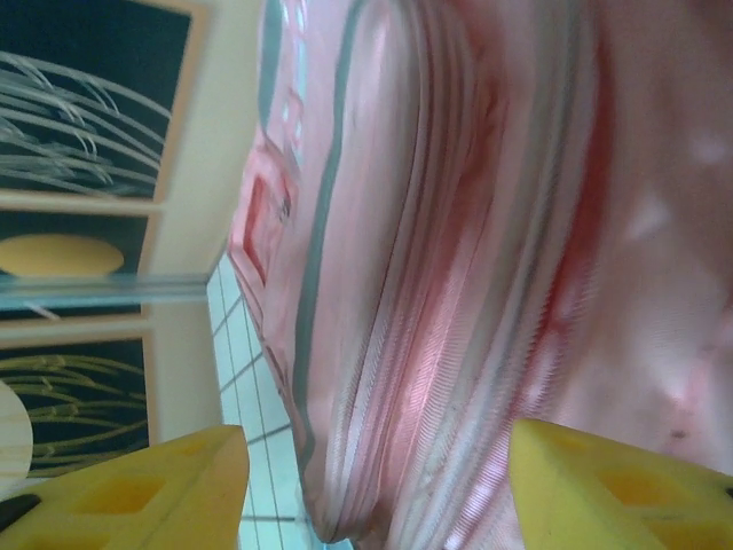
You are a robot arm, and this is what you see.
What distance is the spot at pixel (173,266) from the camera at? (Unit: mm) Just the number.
825

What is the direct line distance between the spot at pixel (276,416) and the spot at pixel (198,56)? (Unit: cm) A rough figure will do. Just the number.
40

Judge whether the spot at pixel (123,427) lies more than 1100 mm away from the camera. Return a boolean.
False

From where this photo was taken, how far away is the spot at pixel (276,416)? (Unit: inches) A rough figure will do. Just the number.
22

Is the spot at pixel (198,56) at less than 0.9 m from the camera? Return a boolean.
True

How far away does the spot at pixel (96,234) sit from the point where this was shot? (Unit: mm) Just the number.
678

